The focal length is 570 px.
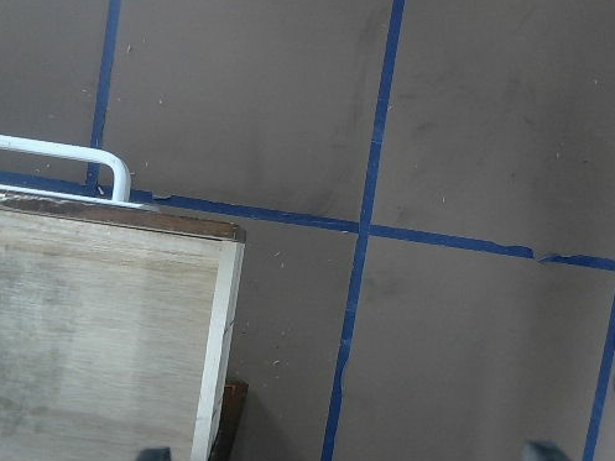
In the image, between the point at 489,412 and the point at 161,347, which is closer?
the point at 161,347

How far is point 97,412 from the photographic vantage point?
382mm

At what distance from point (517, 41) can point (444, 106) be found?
0.085m

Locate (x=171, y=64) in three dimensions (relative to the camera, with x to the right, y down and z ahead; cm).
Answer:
(-11.8, -14.4, 50.4)

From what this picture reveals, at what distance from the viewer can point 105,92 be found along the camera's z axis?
503 mm

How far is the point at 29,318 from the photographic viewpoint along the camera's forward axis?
0.383 metres

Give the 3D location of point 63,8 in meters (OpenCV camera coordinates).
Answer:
(-0.211, -0.193, 0.500)

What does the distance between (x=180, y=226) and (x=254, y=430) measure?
26.5 centimetres

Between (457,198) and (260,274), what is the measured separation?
0.615ft

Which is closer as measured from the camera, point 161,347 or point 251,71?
point 161,347

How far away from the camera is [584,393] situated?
520 mm

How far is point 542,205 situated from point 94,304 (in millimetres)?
382

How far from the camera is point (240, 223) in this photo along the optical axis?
510 mm

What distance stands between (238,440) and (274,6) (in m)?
0.386

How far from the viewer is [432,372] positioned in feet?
1.695

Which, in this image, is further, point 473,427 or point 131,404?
point 473,427

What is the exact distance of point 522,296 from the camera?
0.516 meters

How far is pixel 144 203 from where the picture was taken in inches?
20.00

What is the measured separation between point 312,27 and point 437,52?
0.364ft

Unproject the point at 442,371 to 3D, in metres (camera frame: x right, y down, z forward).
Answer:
(0.122, 0.128, 0.517)

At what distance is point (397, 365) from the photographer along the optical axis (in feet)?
1.692
